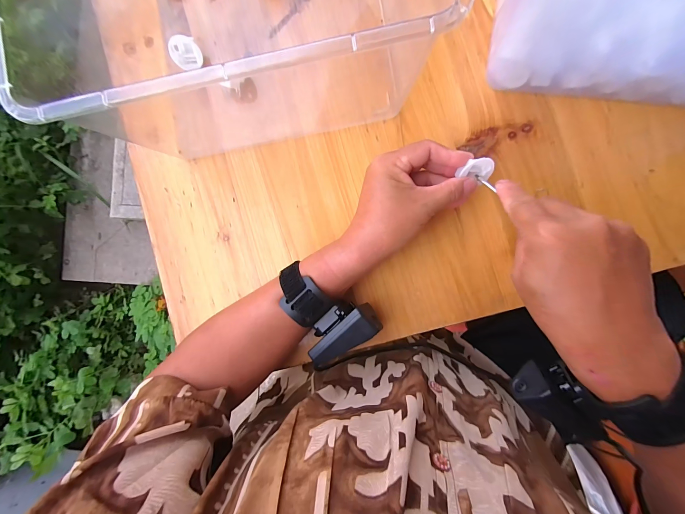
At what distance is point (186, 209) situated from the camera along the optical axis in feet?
1.077

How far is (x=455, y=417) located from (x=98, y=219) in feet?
5.394

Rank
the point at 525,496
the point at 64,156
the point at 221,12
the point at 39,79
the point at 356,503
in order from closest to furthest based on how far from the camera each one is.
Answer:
the point at 356,503 → the point at 525,496 → the point at 221,12 → the point at 39,79 → the point at 64,156

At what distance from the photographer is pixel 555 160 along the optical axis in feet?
0.957

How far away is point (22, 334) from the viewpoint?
1267 mm

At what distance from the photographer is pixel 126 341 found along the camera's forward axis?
133.8cm

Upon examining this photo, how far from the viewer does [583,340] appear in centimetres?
18.5

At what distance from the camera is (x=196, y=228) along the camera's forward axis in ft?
1.070

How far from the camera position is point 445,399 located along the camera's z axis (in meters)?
0.277

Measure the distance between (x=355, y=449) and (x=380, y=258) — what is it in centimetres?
13.9

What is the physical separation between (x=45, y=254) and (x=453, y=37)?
167.4 cm

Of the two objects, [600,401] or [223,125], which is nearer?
[600,401]

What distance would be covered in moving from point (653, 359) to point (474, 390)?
166 mm

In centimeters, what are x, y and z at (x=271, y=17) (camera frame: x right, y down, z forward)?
(-7.9, -26.3, 32.1)

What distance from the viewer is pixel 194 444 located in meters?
0.204

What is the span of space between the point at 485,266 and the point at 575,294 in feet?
0.368

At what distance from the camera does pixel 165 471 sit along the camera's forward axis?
180 millimetres

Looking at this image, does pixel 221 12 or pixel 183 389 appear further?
pixel 221 12

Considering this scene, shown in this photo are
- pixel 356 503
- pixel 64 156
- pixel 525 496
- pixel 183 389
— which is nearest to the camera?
pixel 356 503

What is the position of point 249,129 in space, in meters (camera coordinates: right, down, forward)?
(-0.102, -0.140, 0.322)

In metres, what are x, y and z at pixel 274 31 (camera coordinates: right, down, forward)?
(-0.074, -0.248, 0.321)

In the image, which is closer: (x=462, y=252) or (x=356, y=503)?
(x=356, y=503)

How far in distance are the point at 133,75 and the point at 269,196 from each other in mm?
216
